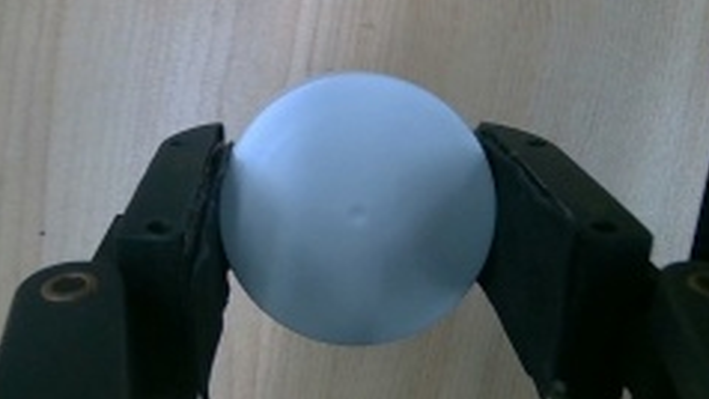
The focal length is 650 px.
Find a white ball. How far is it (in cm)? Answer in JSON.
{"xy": [358, 203], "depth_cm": 8.0}
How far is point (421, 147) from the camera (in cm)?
8.1
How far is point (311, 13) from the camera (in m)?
0.18
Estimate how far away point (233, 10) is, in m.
0.18
